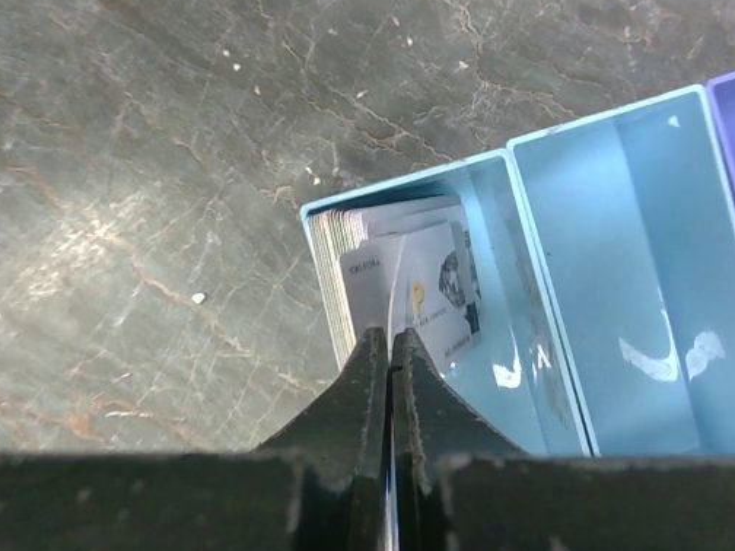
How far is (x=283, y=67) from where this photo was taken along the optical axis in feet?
0.92

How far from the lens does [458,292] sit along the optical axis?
0.26 metres

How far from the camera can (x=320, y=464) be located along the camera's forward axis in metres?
0.07

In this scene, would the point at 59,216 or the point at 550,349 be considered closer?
the point at 550,349

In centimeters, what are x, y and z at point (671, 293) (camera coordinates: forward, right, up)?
(28.1, 13.9, -0.8)

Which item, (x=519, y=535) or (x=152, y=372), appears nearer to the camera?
(x=519, y=535)

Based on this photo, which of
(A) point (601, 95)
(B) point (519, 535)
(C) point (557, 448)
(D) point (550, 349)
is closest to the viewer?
(B) point (519, 535)

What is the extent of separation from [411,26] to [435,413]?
0.23 meters

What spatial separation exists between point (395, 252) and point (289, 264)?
8.1 cm

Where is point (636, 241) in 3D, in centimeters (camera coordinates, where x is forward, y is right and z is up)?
(29.0, 12.7, 1.6)

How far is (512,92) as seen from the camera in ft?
0.93

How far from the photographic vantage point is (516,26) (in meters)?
0.28

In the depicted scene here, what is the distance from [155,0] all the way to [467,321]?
194 millimetres

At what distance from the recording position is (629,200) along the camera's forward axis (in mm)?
288

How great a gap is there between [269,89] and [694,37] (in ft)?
0.65

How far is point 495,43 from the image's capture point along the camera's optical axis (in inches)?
11.11

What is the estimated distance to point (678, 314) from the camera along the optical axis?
278mm

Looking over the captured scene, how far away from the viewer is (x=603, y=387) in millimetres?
294

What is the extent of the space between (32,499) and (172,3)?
283mm

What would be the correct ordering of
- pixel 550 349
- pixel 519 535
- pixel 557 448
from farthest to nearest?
pixel 557 448 → pixel 550 349 → pixel 519 535

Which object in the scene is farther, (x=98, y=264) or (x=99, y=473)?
(x=98, y=264)

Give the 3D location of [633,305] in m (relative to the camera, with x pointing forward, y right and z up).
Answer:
(0.293, 0.126, -0.014)

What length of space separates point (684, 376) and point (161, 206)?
0.834 feet
